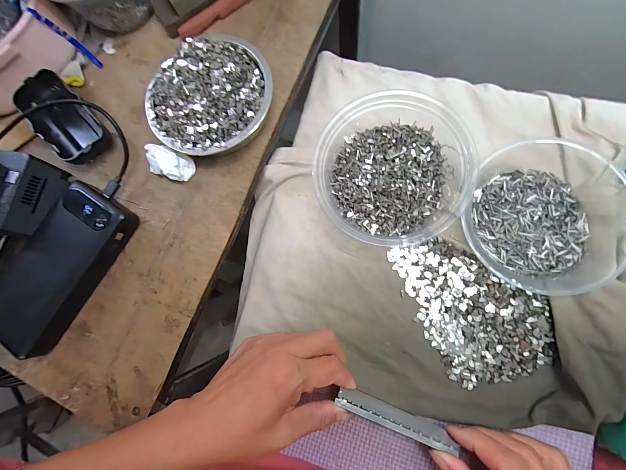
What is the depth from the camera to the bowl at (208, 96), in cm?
27.8
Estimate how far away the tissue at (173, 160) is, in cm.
27.5
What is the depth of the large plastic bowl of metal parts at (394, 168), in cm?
26.2
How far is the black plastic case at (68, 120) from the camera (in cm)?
29.1
